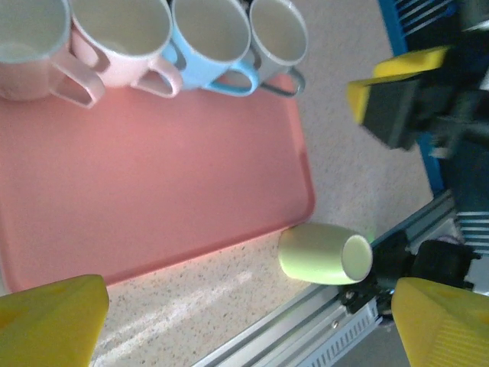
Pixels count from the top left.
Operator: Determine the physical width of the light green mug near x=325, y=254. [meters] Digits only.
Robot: 0.076
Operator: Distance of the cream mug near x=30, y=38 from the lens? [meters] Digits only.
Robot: 0.204
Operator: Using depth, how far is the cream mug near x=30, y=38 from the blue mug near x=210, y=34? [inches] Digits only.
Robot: 6.3
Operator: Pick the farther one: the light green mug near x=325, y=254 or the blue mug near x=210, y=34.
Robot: light green mug
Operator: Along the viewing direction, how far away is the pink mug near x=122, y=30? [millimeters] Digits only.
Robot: 259
